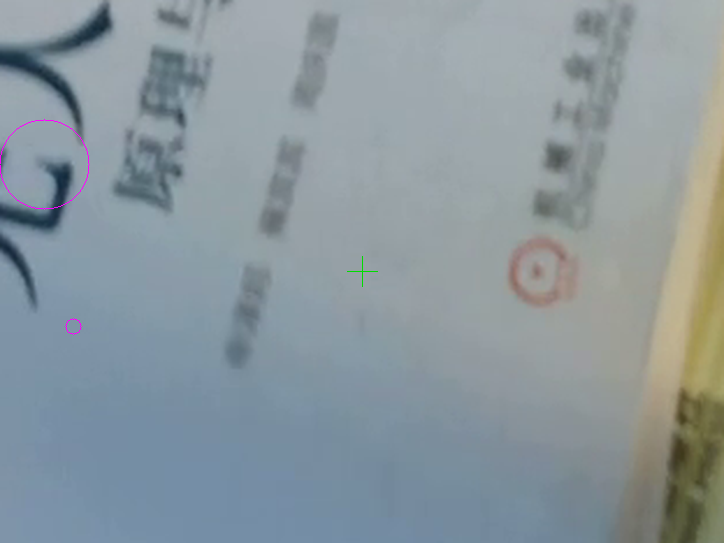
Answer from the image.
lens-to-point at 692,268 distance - 0.163 m
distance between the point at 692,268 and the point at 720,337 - 0.010 m
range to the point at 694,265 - 0.165 m
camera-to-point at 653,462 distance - 0.156 m
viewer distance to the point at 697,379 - 0.167 m
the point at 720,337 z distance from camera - 0.167 m
